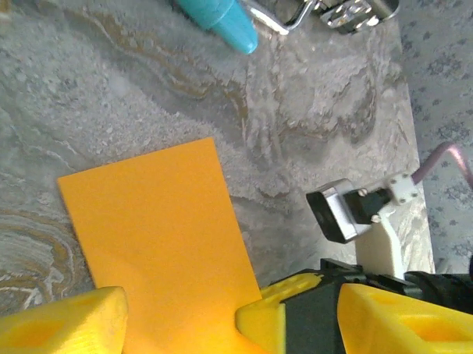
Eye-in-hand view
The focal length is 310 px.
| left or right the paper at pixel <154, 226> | left |
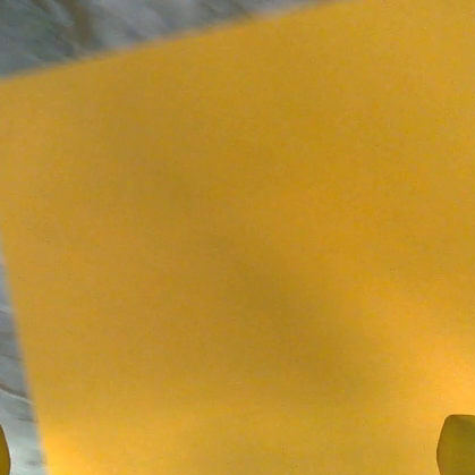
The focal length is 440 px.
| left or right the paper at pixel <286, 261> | right |
